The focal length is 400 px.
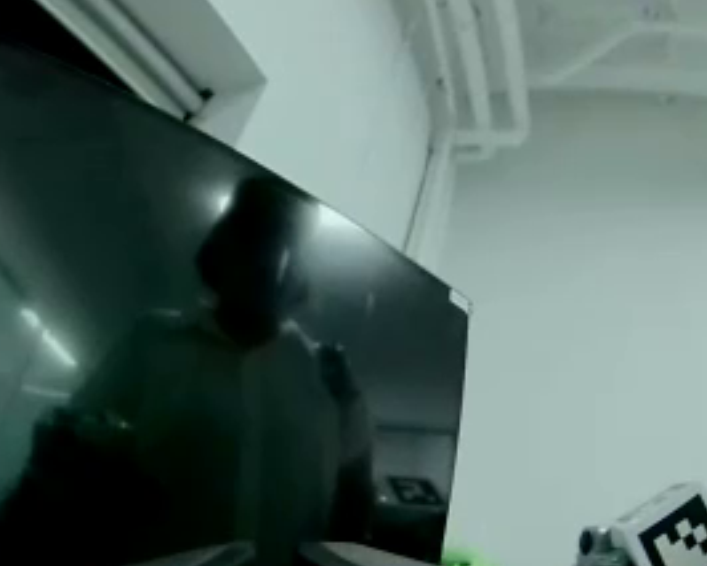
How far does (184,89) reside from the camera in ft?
2.925

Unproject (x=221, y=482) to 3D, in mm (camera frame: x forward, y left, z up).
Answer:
(172, 62, -97)

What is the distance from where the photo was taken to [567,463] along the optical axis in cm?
145.7

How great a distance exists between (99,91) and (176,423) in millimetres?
189

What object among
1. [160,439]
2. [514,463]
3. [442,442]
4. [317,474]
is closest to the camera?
[160,439]

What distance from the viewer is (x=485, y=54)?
1.931m

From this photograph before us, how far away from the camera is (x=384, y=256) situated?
0.967 ft

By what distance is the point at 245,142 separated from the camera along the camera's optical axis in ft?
2.765

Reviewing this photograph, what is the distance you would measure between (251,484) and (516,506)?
1.622 metres

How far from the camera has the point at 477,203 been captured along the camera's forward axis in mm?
2200

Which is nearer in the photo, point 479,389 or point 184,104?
point 184,104

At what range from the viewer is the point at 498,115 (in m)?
2.096

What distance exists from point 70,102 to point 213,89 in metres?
0.862

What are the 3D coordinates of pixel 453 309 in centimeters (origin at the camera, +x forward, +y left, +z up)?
(33.1, -8.1, -2.1)

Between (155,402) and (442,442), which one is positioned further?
(442,442)

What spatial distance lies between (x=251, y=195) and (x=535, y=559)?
5.592 ft

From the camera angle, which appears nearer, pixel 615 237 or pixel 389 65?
pixel 389 65

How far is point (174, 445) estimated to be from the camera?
16.3cm

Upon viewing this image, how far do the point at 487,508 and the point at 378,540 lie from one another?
152.5cm

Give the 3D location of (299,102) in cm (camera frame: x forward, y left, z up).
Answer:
(101.8, 12.8, 47.3)

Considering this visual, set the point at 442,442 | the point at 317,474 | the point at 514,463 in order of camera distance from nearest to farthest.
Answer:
1. the point at 317,474
2. the point at 442,442
3. the point at 514,463

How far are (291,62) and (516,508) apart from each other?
1699 millimetres

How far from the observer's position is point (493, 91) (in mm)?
2124
